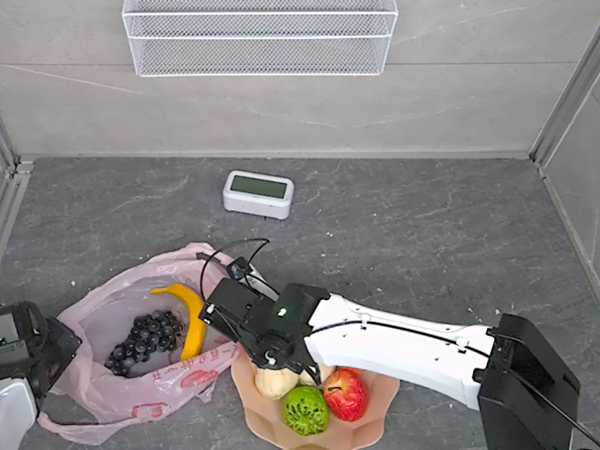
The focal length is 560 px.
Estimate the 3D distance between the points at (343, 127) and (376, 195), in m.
0.168
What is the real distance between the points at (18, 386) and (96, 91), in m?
0.686
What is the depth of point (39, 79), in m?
1.114
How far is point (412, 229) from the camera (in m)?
1.108
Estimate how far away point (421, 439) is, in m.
0.855
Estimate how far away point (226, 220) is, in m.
1.120
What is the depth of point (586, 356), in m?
0.942
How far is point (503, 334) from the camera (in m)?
0.495
